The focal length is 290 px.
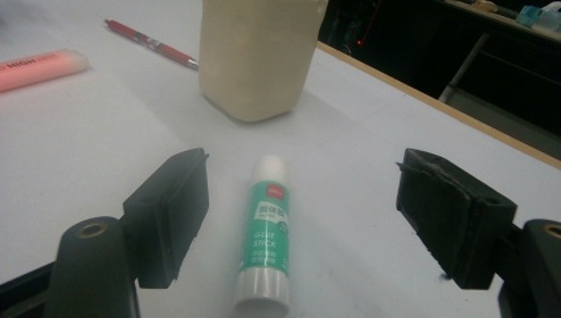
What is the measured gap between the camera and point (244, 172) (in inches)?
8.32

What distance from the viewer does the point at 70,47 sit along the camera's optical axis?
296mm

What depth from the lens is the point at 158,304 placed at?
0.132 m

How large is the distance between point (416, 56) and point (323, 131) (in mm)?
1431

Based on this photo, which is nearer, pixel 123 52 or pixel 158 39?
pixel 123 52

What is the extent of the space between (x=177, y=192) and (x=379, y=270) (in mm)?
143

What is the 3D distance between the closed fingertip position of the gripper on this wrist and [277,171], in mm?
69

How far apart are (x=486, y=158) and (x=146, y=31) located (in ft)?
1.435

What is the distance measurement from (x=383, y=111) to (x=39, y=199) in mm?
328

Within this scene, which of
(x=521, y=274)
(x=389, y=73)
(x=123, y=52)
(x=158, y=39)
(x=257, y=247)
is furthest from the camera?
(x=389, y=73)

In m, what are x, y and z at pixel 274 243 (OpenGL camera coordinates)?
(-0.003, -0.042, -0.142)

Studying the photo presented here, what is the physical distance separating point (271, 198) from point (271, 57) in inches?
4.49

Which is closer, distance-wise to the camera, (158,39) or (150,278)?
(150,278)

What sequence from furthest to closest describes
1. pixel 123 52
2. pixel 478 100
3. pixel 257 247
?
pixel 478 100 > pixel 123 52 > pixel 257 247

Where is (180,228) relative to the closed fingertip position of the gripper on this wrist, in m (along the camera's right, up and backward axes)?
(-0.035, -0.012, 0.037)

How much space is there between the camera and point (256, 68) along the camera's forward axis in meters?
0.220

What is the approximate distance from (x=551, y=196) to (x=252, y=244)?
311 mm

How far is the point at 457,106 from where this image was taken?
149.6cm

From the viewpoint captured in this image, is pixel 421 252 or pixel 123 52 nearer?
pixel 421 252

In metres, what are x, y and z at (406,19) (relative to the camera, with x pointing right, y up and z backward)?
(0.658, 0.723, -1.483)

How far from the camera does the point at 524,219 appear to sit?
244 mm

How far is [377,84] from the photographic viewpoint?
0.415 m

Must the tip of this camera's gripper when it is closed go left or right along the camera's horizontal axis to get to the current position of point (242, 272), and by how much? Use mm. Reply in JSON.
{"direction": "left", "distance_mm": 26}

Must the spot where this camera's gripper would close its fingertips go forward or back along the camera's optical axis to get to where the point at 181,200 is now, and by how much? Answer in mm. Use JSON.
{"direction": "back", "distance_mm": 36}

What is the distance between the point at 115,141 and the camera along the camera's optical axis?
20.7 cm

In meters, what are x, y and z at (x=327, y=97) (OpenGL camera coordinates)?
(0.056, 0.073, -0.341)

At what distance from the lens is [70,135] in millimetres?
201
